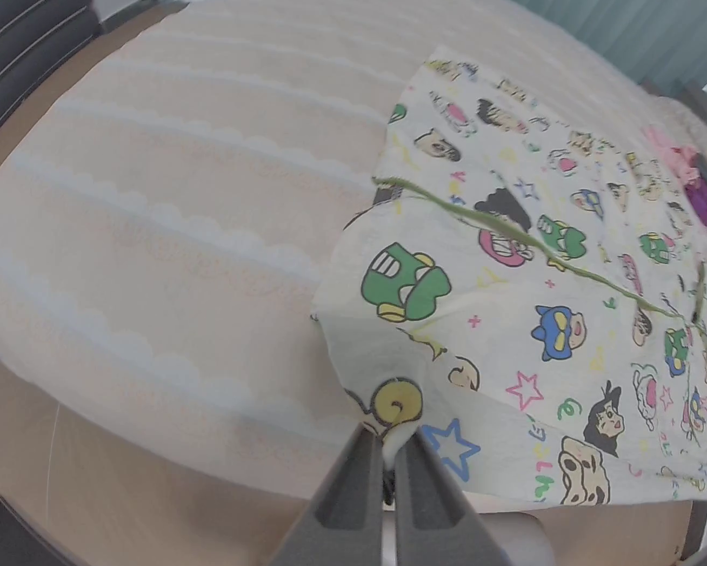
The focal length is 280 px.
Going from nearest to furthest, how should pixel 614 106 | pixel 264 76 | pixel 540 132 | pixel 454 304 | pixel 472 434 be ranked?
1. pixel 472 434
2. pixel 454 304
3. pixel 264 76
4. pixel 540 132
5. pixel 614 106

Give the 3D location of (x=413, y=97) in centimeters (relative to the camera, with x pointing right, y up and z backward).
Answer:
(5.4, 17.9, -23.4)

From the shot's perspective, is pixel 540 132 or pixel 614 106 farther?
pixel 614 106

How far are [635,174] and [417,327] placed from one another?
0.46 metres

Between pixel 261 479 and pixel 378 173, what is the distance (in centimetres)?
19.8

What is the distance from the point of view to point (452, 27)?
35.8 centimetres

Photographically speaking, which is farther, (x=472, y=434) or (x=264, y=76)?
(x=264, y=76)

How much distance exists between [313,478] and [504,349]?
0.13m

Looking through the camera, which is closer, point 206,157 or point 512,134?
point 206,157

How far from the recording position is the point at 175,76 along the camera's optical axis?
213mm

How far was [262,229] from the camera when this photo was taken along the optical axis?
0.16m

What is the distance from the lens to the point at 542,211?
0.20 meters

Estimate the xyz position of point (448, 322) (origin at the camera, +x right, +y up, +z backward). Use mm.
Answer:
(53, -23, -153)

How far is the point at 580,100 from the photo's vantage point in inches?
13.71

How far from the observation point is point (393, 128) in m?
0.21

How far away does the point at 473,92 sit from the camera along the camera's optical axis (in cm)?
26.0

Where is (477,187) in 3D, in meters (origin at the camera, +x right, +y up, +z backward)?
(0.090, 0.071, -0.189)

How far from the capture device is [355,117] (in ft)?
0.70

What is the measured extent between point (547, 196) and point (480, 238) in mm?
109

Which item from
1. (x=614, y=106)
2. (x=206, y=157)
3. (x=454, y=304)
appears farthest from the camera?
(x=614, y=106)

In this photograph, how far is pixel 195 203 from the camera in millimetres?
163

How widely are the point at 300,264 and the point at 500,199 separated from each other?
15.4 centimetres

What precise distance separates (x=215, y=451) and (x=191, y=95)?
0.886ft
